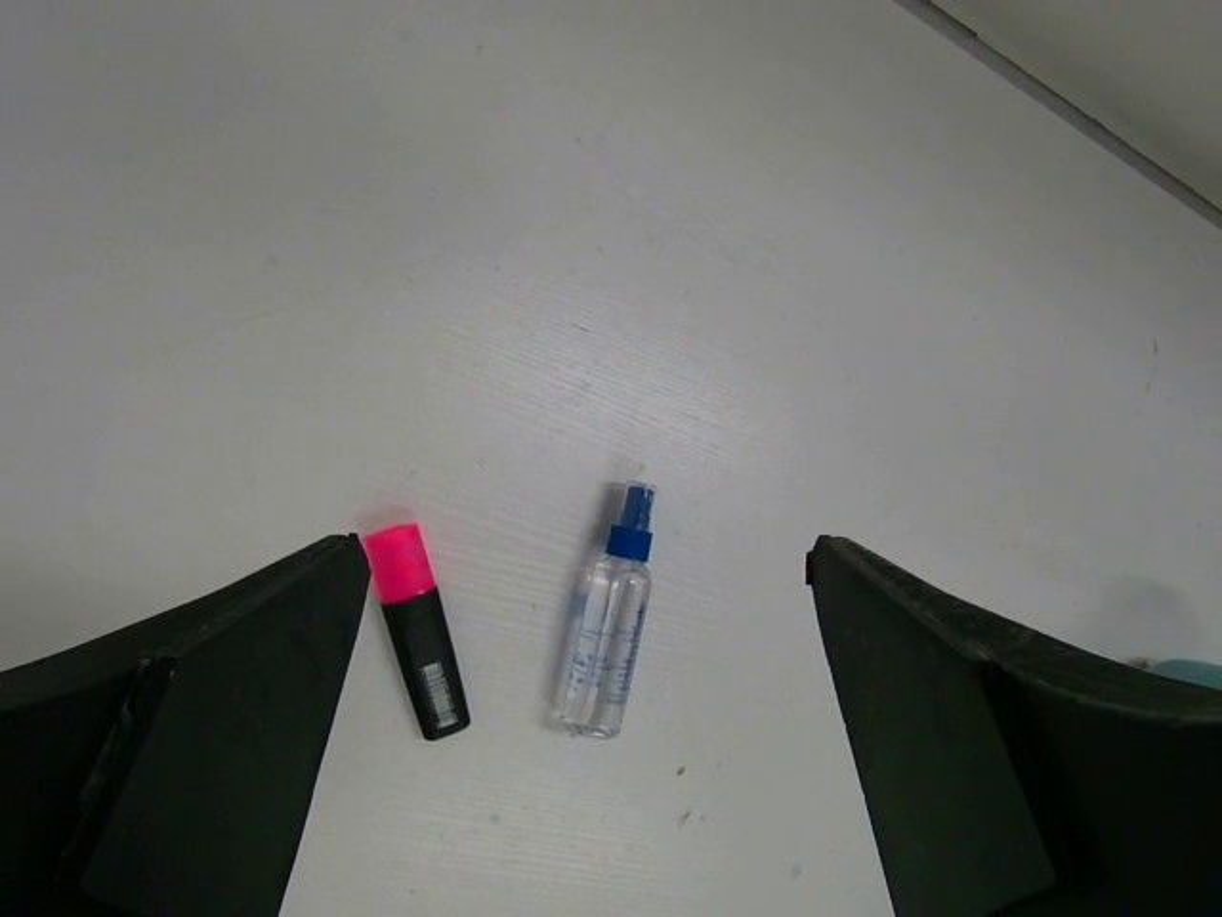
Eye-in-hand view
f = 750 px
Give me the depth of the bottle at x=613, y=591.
about 38.8 centimeters

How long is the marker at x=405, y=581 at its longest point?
about 10.4 centimeters

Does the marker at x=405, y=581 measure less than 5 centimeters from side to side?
yes

